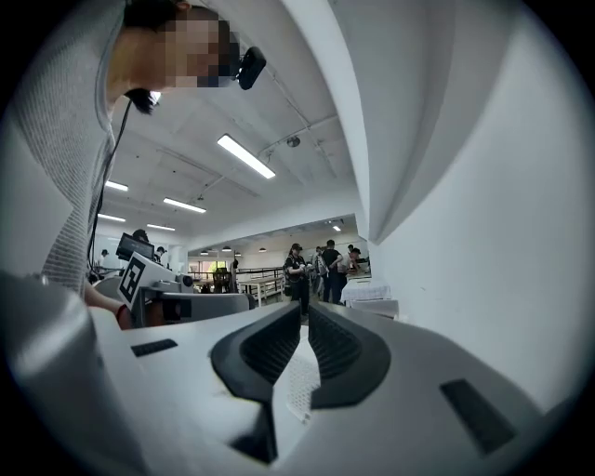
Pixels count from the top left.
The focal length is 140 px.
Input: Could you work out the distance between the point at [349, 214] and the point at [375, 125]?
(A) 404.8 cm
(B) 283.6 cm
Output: (B) 283.6 cm
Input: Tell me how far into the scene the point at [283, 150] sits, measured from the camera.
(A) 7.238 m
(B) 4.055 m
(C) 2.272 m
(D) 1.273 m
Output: (C) 2.272 m
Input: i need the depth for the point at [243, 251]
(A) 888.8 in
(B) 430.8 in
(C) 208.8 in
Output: (C) 208.8 in
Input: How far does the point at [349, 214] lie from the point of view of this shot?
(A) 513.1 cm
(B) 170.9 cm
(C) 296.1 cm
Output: (C) 296.1 cm
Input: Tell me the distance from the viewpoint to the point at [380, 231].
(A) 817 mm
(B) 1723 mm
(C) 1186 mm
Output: (B) 1723 mm
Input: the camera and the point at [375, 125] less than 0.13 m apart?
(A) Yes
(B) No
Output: (B) No
